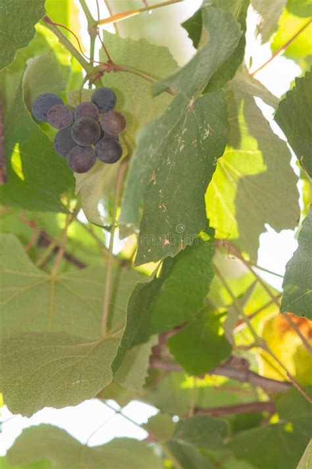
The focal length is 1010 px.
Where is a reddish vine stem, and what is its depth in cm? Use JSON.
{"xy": [236, 409], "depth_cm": 83.4}
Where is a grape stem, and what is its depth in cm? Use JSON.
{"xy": [110, 246], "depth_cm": 63.4}
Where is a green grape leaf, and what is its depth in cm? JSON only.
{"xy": [130, 108], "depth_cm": 65.1}
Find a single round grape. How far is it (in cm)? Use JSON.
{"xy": [44, 105], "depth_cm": 59.7}
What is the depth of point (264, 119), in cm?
64.8
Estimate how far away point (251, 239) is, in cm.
71.5
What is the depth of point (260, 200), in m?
0.693
